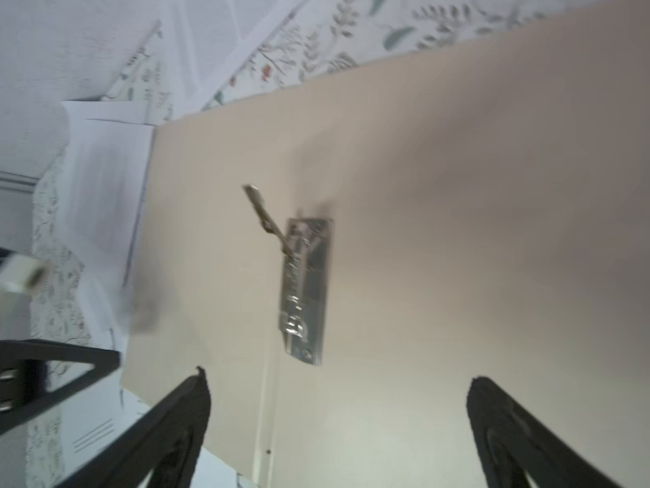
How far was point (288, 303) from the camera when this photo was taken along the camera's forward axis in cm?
21.9

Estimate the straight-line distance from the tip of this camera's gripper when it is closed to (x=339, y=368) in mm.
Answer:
100

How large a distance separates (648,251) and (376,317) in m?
0.132

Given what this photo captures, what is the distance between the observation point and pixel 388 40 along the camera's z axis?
18.5 centimetres

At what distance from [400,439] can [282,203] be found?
6.93 inches

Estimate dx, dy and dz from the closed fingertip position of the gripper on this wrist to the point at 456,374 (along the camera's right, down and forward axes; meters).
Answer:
(0.069, 0.019, 0.053)

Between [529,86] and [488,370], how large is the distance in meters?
0.142

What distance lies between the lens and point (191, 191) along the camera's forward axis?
12.13 inches

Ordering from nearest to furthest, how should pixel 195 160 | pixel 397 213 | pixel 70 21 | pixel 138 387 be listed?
pixel 397 213
pixel 195 160
pixel 138 387
pixel 70 21

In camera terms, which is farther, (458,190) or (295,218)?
(295,218)

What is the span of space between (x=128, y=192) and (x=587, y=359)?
0.489 meters

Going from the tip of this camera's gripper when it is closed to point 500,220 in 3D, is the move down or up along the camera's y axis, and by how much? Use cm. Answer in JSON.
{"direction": "up", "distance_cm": 6.0}

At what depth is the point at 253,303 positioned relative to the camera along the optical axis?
0.791ft

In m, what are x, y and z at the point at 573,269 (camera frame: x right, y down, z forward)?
(0.118, 0.011, 0.123)

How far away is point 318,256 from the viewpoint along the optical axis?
0.674 ft

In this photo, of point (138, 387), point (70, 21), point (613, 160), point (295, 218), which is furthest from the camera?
point (70, 21)

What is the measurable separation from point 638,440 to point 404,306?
109mm

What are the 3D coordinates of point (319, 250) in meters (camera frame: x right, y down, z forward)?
(-0.004, 0.005, 0.205)

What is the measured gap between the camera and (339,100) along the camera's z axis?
0.204 meters

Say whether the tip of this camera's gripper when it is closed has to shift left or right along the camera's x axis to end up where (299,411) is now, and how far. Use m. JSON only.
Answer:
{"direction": "left", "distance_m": 0.023}

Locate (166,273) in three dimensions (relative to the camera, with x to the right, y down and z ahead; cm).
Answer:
(-18.0, 3.2, 32.3)

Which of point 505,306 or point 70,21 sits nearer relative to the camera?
point 505,306

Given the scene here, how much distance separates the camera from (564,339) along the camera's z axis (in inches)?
4.86

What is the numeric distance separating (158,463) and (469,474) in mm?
151

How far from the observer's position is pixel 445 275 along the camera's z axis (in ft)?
0.507

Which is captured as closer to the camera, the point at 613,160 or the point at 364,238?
the point at 613,160

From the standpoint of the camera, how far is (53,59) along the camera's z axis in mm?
454
